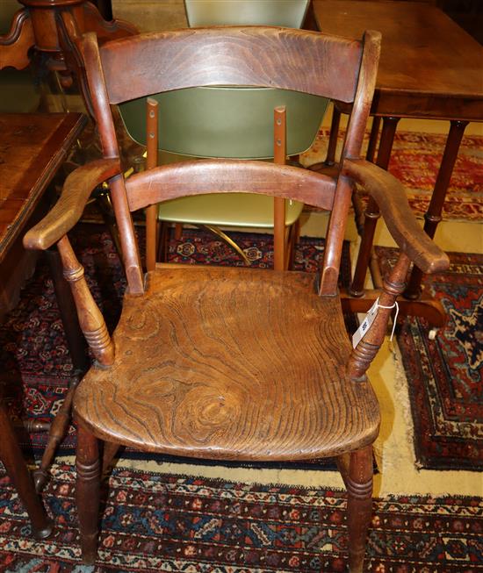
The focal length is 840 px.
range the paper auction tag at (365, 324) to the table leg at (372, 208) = 0.57 m
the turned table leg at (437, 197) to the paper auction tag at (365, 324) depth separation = 0.50 m
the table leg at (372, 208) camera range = 1.82 m
